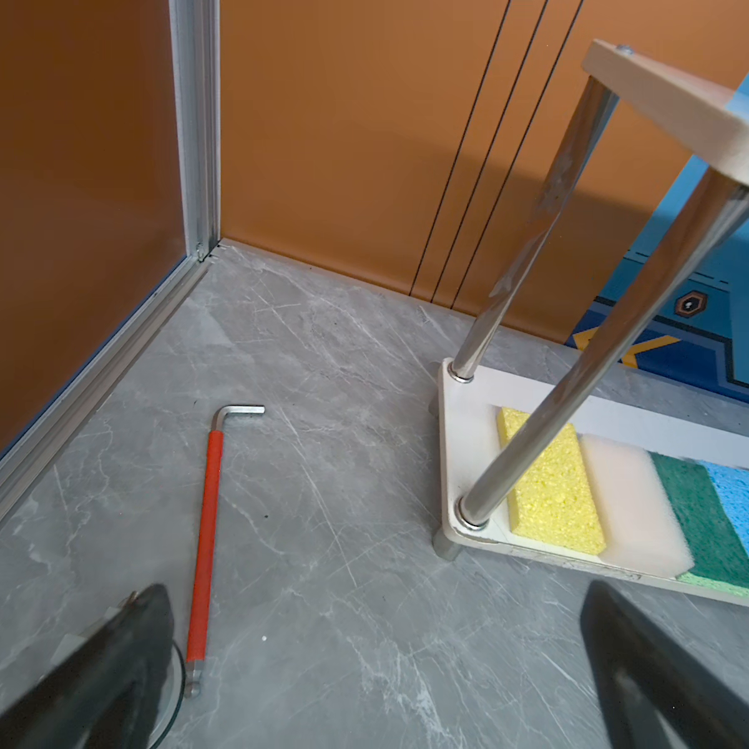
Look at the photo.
<question>Is the separation between the pale-yellow sponge at (553, 510) and the tool tip below 120 mm?</question>
<answer>no</answer>
<question>Give the distance from the end effector fingertips to the orange-handled hex key at (203, 573).</question>
<answer>around 272 mm</answer>
